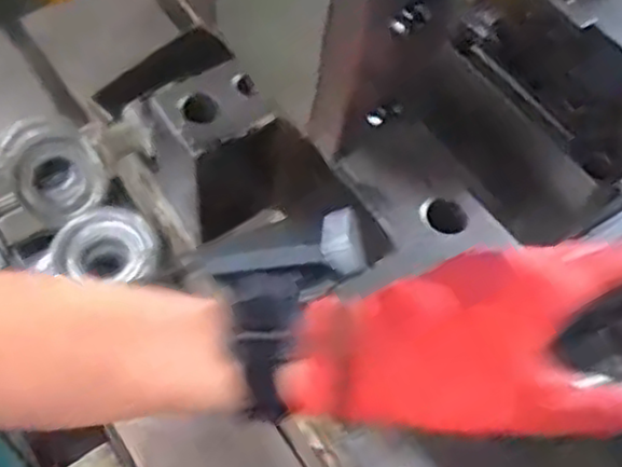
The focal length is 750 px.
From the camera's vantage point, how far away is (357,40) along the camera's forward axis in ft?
0.926

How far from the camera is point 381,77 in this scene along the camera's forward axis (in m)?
0.297

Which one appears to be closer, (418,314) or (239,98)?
(418,314)

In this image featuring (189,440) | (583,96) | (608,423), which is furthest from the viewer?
(189,440)

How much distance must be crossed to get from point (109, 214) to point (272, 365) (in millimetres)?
385

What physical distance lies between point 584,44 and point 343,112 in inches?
10.50

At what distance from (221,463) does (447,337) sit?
0.386 meters

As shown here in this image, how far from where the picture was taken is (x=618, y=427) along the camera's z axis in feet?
0.949

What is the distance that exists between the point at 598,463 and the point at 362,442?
14.5 cm

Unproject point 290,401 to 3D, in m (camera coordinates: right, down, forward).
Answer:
(-0.009, 0.069, 0.303)

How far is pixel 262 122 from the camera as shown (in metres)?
0.497

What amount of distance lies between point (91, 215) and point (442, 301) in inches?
16.60

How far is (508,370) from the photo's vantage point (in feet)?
0.951

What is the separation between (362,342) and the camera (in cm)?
30.5

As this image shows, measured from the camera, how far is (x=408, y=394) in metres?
0.297

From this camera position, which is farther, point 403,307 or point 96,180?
point 96,180

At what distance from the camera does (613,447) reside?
19.08 inches

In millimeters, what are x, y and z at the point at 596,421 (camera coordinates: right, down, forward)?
(105, 70, 289)

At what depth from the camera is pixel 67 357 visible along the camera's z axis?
1.012 ft

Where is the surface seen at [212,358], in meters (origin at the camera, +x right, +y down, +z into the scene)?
(-0.040, 0.051, 0.303)

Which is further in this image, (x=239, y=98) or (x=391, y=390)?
(x=239, y=98)

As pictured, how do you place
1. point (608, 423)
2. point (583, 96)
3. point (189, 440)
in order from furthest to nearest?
point (189, 440) > point (583, 96) > point (608, 423)

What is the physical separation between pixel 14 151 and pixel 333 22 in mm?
459
